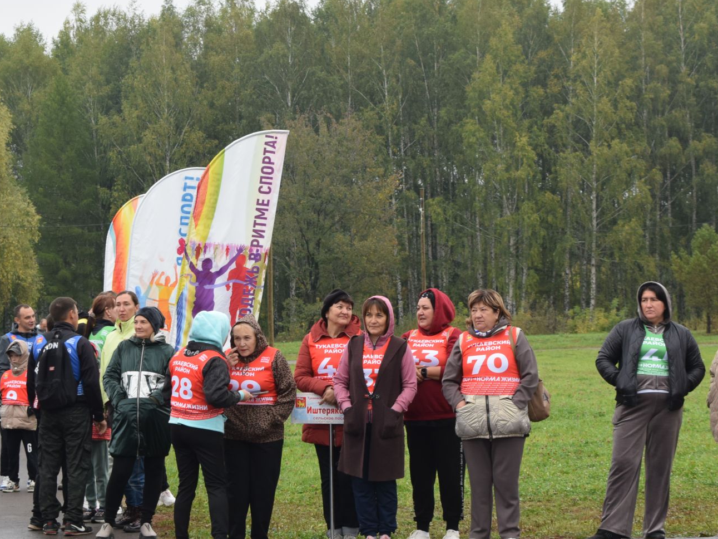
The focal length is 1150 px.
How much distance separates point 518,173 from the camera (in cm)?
5819

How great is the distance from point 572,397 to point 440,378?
14.5 meters

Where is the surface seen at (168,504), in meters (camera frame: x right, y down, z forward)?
(-1.90, 2.34, 11.46)

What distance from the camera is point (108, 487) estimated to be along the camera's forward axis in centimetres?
923

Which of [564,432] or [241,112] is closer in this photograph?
[564,432]

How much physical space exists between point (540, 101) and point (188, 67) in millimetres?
19615

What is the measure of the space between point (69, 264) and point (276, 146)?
5668 cm

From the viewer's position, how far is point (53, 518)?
9743mm

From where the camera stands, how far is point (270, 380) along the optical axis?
340 inches

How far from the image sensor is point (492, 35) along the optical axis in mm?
63114

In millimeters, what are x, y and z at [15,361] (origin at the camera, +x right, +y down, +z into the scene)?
(-3686, 982, 12357)

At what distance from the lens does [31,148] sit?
67338 millimetres

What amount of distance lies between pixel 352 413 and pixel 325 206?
48864mm

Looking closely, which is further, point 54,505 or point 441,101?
point 441,101

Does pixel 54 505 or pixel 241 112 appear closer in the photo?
pixel 54 505

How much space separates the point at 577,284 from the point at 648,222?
18.4 feet

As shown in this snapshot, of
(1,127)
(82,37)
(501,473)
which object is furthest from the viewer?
(82,37)

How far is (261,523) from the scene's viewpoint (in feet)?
28.2

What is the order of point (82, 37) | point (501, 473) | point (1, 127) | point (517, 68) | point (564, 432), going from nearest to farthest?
point (501, 473) < point (564, 432) < point (1, 127) < point (517, 68) < point (82, 37)

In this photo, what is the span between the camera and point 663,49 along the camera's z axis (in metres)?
63.3

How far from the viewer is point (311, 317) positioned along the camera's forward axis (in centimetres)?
5418

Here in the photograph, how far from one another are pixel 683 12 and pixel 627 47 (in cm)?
469

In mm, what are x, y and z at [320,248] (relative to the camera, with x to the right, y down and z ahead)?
(-1939, -1037, 57386)
